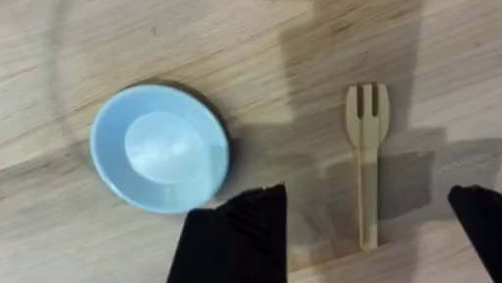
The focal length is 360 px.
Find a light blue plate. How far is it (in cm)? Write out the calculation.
Pixel: (157, 139)
Endpoints: (91, 148), (228, 148)
Apparent size = 228 - 91 = 137 px
Physical size ≈ 7.9 cm
Depth = focal length × physical size / apparent size = 360 × 7.9 / 137 = 20.8 cm
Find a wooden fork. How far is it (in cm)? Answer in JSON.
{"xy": [367, 96], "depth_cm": 20.6}
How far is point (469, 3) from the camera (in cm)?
19.2
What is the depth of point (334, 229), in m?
0.245
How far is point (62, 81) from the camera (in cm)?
20.2
